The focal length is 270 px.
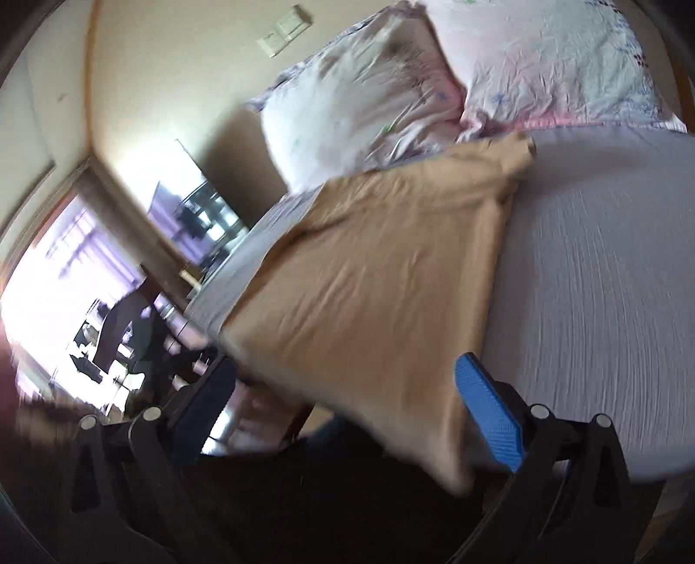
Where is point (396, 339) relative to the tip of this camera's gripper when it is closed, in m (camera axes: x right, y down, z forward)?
(0.037, 0.007, 0.070)

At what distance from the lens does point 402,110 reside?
17.48 inches

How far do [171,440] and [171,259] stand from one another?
332.1 centimetres

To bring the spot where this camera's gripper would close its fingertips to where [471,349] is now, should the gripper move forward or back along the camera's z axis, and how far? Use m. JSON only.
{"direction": "forward", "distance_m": 0.026}

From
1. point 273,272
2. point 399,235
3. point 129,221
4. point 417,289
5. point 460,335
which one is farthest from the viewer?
point 129,221

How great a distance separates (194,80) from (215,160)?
43.9cm

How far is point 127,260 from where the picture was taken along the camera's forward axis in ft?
7.93

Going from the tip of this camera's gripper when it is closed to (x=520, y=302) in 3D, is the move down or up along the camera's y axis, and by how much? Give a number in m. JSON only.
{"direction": "up", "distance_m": 0.023}

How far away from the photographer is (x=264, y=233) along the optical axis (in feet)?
2.22

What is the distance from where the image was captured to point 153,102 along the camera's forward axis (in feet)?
2.98

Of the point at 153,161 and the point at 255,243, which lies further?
the point at 153,161

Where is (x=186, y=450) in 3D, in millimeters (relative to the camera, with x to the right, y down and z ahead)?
(-50, 53, 60)

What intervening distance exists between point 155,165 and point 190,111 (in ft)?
2.57

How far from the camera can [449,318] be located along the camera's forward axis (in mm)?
186

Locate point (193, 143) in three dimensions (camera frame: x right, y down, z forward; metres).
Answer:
(-0.781, -0.710, 1.055)

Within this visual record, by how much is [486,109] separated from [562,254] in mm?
362

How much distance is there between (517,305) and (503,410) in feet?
0.40

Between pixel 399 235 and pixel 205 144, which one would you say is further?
pixel 205 144

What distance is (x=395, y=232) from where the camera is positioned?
1.035ft

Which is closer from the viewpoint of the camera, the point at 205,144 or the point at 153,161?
the point at 205,144

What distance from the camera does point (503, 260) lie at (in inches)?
7.73

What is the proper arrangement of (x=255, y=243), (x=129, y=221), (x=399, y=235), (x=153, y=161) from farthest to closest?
(x=129, y=221), (x=153, y=161), (x=255, y=243), (x=399, y=235)

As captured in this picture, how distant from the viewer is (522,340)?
14.1cm

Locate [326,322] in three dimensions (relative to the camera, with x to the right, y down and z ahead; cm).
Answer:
(-2.0, 3.9, 26.2)

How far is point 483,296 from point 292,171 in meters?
0.66

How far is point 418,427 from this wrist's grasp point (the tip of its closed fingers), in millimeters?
68

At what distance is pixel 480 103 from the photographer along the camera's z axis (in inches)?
14.07
